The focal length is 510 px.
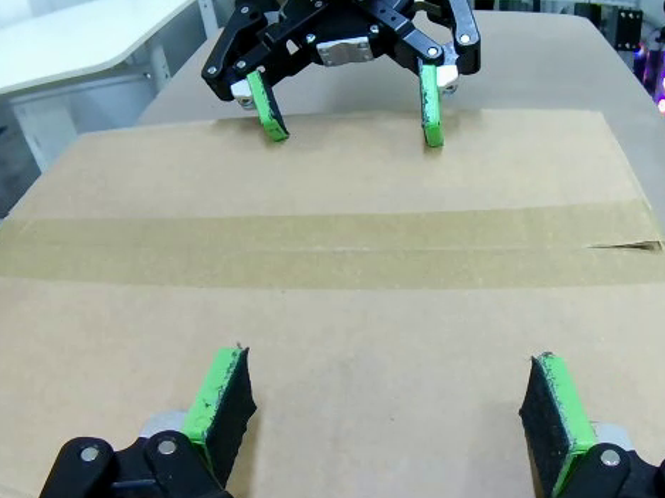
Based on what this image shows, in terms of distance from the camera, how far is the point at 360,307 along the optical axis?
7.46 inches

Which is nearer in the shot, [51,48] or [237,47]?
[237,47]

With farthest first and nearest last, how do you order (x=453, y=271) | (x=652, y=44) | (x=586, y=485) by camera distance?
(x=652, y=44) > (x=453, y=271) > (x=586, y=485)

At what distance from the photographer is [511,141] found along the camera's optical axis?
258mm

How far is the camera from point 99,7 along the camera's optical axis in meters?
1.163

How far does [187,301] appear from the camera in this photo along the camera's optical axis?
0.201 m

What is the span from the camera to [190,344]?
7.27 inches

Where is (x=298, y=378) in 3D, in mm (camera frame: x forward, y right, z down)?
(169, -12, 43)

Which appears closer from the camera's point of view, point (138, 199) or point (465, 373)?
point (465, 373)

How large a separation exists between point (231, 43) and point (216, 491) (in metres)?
0.259

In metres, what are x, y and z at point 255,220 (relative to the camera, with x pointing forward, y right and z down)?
(0.236, -0.035, -0.013)

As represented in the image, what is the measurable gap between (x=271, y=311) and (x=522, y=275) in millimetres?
97

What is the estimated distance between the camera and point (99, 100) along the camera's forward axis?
1588 millimetres

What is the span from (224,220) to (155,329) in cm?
6.8

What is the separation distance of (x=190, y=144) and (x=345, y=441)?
8.41 inches

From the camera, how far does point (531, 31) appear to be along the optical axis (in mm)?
638

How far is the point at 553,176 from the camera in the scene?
0.230m

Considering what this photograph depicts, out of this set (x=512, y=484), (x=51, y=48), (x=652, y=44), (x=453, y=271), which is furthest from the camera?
(x=652, y=44)

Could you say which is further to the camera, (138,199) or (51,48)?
(51,48)

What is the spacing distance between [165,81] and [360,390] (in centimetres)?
108.9

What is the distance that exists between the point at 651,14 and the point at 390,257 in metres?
2.278

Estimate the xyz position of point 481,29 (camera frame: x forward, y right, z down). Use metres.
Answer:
(0.657, 0.207, -0.309)

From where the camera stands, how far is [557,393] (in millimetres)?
111
